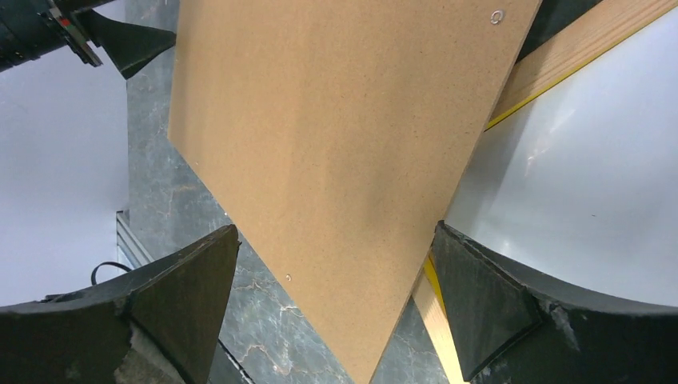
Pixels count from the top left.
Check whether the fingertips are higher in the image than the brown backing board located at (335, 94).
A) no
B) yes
A
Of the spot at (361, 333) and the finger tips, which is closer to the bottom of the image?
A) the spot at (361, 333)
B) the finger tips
A
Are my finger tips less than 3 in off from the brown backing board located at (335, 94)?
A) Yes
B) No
B
